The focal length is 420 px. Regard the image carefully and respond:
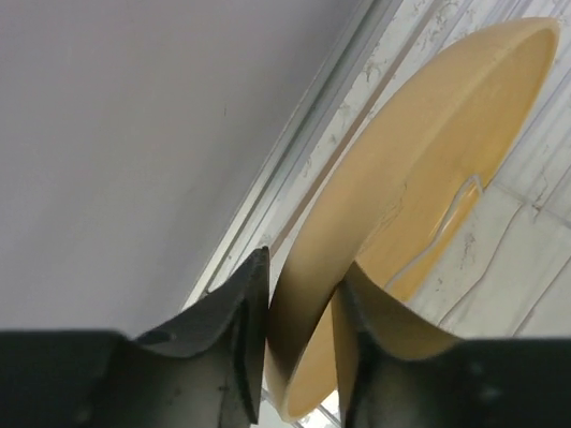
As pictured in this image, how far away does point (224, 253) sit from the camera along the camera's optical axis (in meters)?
0.38

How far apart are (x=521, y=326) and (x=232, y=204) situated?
0.24 metres

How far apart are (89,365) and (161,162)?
26.0 centimetres

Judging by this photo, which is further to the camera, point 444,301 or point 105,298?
point 105,298

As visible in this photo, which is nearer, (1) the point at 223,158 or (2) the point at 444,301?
(2) the point at 444,301

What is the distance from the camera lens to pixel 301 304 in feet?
0.38

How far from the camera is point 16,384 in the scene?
33mm

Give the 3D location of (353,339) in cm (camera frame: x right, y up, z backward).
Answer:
(1.3, -2.3, -7.9)

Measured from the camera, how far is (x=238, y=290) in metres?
0.10

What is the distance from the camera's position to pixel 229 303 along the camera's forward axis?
0.10 metres

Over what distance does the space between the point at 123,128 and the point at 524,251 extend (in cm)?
26.1

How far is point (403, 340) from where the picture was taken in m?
0.07

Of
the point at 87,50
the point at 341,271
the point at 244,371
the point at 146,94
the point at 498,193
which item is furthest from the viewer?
the point at 498,193

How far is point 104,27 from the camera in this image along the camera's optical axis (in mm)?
200

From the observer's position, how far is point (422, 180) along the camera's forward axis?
0.20m

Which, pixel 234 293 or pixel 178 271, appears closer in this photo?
pixel 234 293

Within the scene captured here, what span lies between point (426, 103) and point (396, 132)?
0.035ft

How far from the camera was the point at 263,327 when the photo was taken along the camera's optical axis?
121 millimetres

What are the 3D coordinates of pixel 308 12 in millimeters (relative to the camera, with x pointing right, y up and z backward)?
(17, 153, -314)

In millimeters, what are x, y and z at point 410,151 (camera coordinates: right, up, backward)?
(31, 15, -102)

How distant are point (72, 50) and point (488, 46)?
0.583 feet

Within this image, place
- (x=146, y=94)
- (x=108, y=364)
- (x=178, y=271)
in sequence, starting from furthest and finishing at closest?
(x=178, y=271) > (x=146, y=94) > (x=108, y=364)

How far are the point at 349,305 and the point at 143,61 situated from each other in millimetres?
192
